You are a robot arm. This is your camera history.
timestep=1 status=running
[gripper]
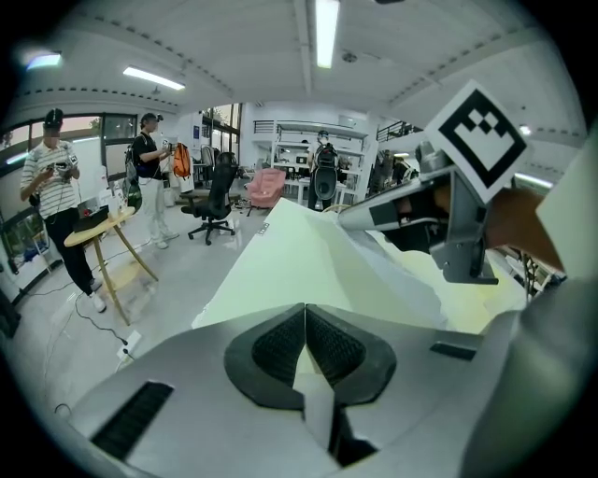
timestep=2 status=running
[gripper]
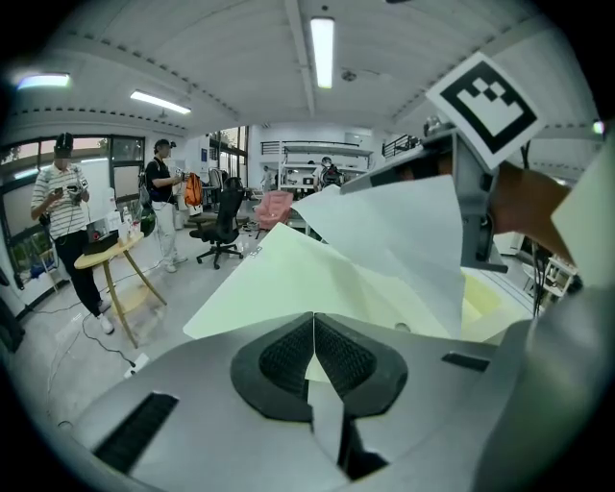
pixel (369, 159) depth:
291 cm
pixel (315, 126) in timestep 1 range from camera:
228 cm
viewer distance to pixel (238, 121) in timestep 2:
272 cm
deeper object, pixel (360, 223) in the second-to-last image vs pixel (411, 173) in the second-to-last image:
Pixel (411, 173) in the second-to-last image
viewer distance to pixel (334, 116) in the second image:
266 cm
